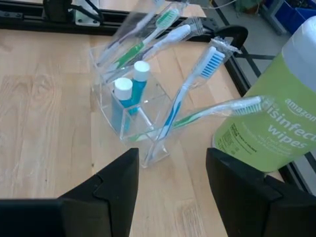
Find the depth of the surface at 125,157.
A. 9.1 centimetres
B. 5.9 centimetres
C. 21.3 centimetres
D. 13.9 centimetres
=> A.
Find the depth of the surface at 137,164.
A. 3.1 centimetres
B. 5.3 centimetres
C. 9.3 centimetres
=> C.
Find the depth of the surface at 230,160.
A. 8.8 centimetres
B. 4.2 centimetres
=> A.
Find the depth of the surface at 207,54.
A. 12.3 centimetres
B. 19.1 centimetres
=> B.
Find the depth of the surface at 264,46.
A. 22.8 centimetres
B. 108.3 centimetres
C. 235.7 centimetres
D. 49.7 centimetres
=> C.
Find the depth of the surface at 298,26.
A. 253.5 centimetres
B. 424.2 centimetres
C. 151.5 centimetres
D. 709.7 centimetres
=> A.
